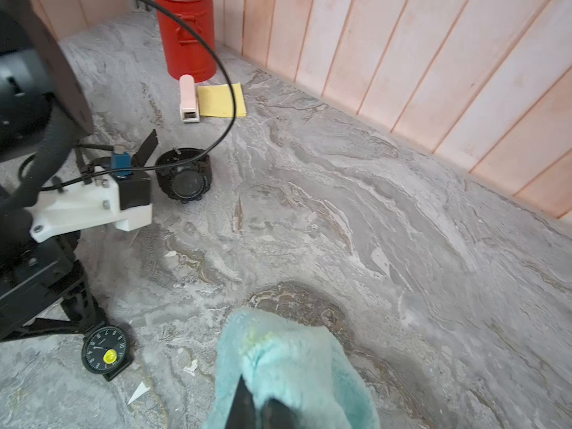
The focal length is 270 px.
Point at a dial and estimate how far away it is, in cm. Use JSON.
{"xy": [105, 348], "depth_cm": 25.0}
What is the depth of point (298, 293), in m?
0.30
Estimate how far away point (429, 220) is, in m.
0.37
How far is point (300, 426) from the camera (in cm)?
7.5
